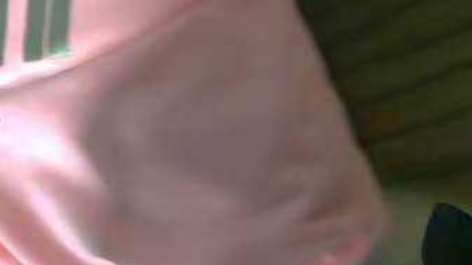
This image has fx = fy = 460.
Given the gripper's current pointing direction, how far ahead of the fingertips is the pink garment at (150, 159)? (in cm) No need to be exact. -> 3
hand lined up w/ the pink garment to within 3 cm? Yes or no? -> Yes
